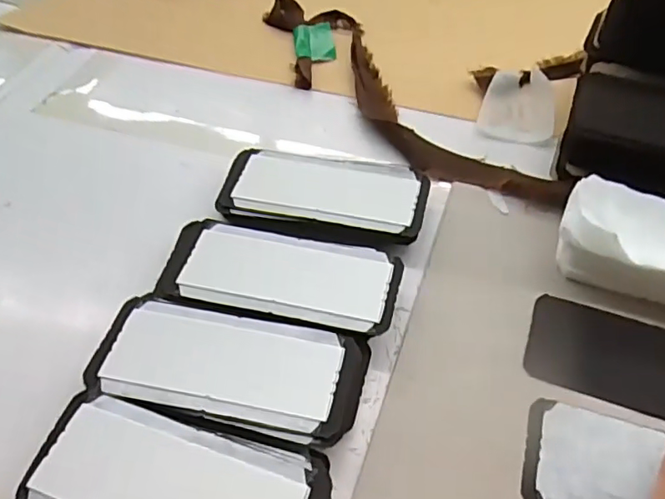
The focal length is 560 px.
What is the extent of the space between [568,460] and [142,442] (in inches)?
9.99

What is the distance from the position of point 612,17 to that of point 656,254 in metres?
0.213

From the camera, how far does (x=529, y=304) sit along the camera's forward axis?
403mm

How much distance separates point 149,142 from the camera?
54.2 cm

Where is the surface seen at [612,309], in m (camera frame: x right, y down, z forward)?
(0.204, 0.044, 0.402)

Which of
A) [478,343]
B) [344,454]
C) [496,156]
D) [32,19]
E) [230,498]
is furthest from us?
[32,19]

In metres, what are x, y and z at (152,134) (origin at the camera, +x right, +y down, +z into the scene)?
(-0.175, -0.112, 0.546)

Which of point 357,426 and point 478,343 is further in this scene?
point 478,343

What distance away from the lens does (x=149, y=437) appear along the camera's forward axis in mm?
323

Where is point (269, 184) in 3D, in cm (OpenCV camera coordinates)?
(-5.2, -5.4, 46.3)

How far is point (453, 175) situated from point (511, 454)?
0.242 meters

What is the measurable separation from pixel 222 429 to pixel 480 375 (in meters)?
0.173

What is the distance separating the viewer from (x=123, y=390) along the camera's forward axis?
1.142 feet

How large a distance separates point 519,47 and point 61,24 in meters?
0.519

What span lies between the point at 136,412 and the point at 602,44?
0.464 metres

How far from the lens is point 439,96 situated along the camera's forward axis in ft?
1.821

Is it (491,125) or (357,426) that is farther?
(491,125)

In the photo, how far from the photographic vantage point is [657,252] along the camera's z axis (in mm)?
384

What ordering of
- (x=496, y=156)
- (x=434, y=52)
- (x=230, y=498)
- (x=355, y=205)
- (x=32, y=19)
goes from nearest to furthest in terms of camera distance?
(x=230, y=498), (x=355, y=205), (x=496, y=156), (x=434, y=52), (x=32, y=19)

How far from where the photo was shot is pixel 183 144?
537 millimetres

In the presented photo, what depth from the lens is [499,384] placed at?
371mm

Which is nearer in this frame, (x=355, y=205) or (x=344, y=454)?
(x=344, y=454)

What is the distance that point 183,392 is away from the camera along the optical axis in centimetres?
34.5
